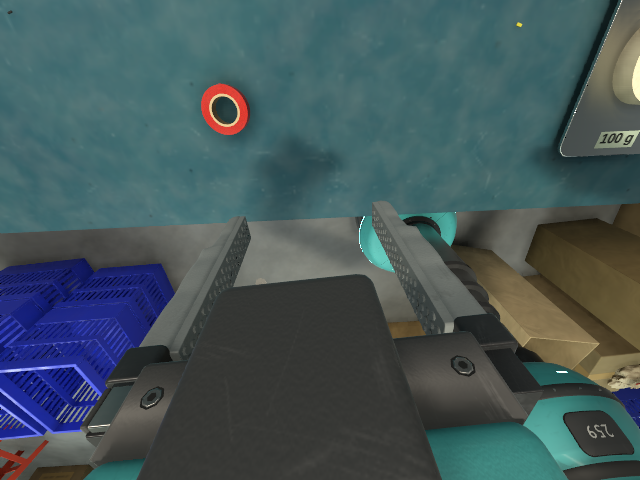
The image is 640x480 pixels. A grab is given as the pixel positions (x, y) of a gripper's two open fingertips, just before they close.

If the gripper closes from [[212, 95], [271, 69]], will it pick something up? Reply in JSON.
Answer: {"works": false, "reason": "finger_hits_object"}

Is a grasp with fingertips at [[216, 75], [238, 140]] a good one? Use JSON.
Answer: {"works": true}

